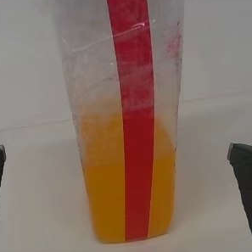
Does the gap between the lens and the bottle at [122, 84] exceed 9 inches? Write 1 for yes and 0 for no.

0

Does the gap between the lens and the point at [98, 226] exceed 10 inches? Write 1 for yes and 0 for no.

0

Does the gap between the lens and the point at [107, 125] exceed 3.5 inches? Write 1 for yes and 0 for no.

1

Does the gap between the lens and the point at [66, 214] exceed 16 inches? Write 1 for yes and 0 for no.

0

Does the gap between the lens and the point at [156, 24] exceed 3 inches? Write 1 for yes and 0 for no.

1

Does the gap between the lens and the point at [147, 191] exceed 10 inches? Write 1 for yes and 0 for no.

0

